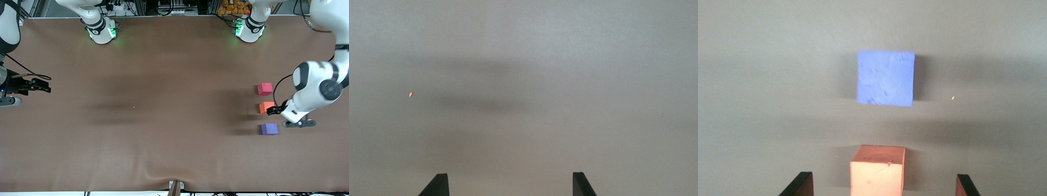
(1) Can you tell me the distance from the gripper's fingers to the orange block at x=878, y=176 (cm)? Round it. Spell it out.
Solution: thirteen centimetres
